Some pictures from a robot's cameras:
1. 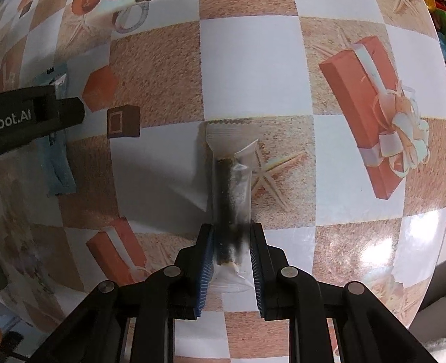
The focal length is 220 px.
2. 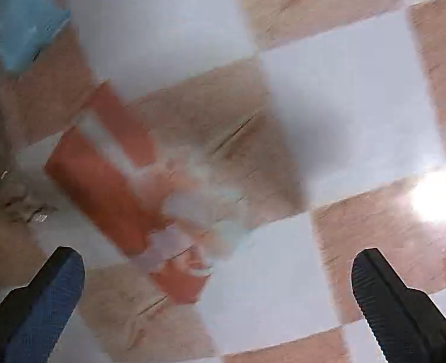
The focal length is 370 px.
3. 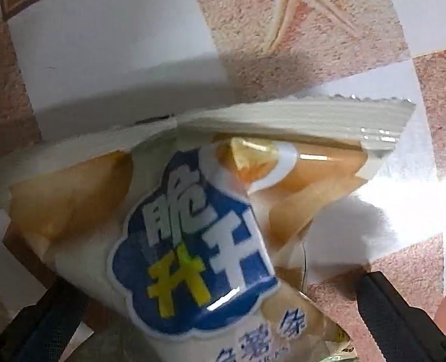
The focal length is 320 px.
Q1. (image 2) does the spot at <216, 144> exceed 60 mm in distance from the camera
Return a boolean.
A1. True

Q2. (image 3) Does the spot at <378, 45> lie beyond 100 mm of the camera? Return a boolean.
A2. False

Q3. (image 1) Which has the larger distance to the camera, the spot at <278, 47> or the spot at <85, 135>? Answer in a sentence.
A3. That's the spot at <85, 135>.

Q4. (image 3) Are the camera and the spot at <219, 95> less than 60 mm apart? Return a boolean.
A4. False

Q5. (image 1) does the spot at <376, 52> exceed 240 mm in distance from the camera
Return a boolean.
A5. False

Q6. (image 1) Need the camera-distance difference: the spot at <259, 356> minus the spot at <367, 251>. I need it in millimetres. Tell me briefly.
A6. Around 25 mm, I think.

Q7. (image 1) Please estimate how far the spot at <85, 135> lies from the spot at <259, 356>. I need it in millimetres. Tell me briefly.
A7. Somewhere around 224 mm.

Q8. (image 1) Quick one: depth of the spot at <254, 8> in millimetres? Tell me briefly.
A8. Close to 103 mm.

